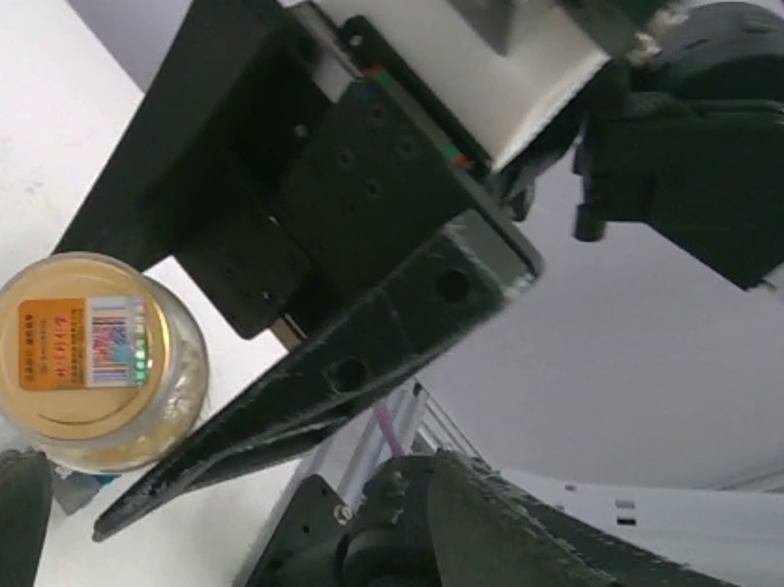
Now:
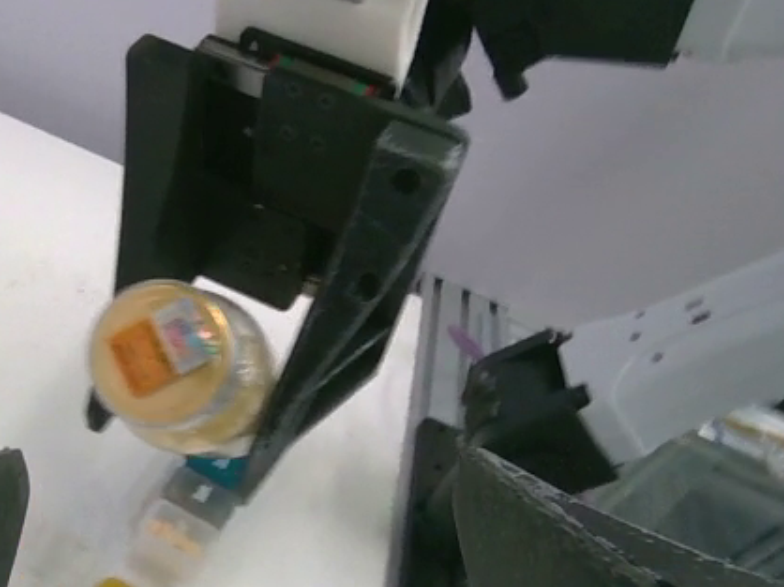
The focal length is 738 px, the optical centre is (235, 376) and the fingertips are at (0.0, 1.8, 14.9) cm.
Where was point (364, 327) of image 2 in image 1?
[323, 413]
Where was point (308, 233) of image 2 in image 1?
[310, 273]
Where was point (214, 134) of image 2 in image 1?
[262, 115]
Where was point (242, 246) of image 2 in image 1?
[233, 251]
